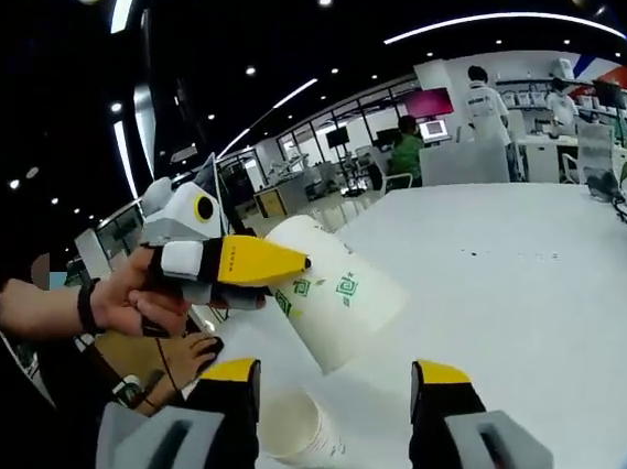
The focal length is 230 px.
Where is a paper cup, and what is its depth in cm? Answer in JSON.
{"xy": [341, 301], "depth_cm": 12.1}
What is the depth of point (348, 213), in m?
3.506
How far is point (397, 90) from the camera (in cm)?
380.3
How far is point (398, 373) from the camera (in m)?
0.281
